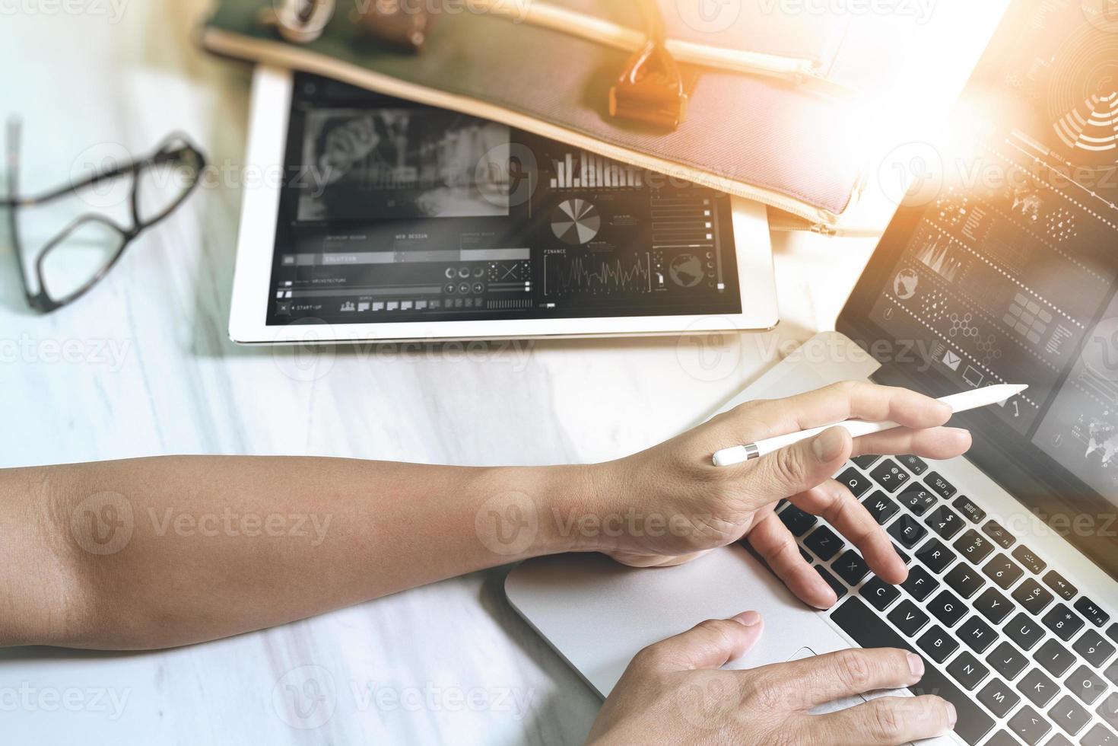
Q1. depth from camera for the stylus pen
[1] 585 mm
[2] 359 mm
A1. 1

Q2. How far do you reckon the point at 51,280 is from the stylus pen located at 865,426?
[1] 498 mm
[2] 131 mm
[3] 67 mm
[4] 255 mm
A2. 1

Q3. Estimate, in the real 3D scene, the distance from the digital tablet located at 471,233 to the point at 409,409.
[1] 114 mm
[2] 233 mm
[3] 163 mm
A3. 1

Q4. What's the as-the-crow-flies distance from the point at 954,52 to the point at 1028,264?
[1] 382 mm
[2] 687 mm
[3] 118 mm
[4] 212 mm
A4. 4

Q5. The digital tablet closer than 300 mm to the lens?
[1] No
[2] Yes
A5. 1

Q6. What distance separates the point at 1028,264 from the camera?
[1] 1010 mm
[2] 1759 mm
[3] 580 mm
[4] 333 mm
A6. 3

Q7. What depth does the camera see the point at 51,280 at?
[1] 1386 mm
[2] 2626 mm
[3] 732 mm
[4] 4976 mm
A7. 3

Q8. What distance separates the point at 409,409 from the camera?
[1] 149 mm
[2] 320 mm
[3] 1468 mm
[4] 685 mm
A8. 4

